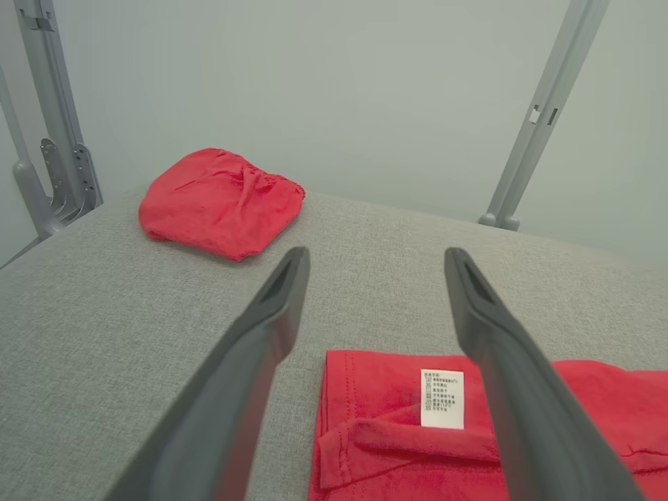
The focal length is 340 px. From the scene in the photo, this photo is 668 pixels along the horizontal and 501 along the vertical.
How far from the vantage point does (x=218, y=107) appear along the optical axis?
2.213 feet

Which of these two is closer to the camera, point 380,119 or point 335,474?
point 335,474

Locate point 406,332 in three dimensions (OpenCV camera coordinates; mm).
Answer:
(60, 68, 278)

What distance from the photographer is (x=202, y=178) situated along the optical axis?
38.9 centimetres

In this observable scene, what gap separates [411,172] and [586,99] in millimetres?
368

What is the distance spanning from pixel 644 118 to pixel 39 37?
1.152 m

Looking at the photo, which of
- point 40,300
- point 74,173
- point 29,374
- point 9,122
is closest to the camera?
point 29,374

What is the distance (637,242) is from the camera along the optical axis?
0.744m

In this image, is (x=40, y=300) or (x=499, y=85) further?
(x=499, y=85)

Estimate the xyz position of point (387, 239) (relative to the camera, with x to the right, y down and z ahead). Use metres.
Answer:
(0.063, -0.013, 0.388)

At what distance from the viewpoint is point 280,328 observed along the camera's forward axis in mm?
86

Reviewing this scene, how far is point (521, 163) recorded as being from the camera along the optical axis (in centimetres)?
67.7

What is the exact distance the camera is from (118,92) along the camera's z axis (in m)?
0.676

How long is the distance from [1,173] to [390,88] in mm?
693

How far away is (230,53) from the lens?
24.25 inches

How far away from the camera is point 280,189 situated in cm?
41.7

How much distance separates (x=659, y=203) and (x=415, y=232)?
0.700m

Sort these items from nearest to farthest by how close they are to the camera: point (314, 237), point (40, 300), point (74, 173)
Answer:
1. point (40, 300)
2. point (314, 237)
3. point (74, 173)

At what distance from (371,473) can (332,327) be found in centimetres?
11.2

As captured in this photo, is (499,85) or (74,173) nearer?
(499,85)

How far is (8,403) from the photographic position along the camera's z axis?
8.23 inches

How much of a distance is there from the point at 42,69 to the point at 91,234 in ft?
1.699

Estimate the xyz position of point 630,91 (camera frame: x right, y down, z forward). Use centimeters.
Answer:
(57.3, -30.9, 58.0)
